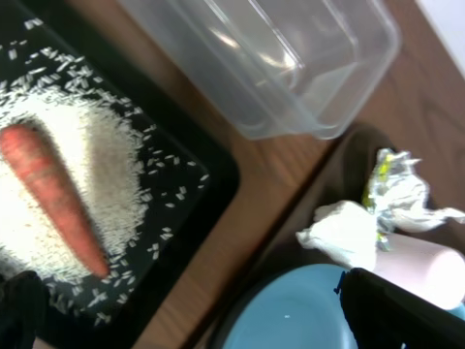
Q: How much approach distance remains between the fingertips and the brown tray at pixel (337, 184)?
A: About 24.1 cm, forward only.
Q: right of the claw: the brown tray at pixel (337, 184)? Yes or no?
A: Yes
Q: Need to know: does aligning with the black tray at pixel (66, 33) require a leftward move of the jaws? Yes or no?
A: Yes
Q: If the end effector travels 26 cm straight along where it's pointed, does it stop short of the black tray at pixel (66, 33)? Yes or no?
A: No
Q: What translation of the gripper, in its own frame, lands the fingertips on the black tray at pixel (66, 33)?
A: It's 9.6 cm left, 6.4 cm up and 19.6 cm forward in the gripper's frame.
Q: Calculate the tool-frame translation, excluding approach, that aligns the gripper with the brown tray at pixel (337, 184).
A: In gripper coordinates, pointing the fingers straight at the brown tray at pixel (337, 184) calls for a shift of 16.5 cm right and 9.2 cm down.
